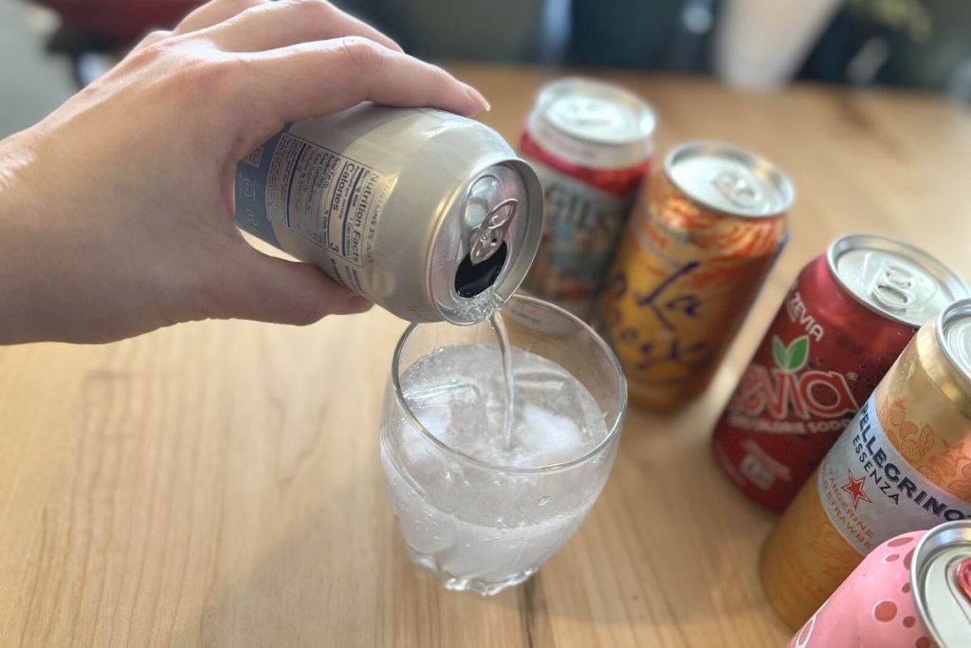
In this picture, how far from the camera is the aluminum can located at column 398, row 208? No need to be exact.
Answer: 13in
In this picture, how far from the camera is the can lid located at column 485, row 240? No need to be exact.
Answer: 14in
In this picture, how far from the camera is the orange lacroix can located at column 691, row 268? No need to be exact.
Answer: 18in
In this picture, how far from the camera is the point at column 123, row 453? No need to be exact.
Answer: 17in
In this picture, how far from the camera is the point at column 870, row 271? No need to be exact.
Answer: 17in
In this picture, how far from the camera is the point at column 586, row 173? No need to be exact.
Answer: 19in
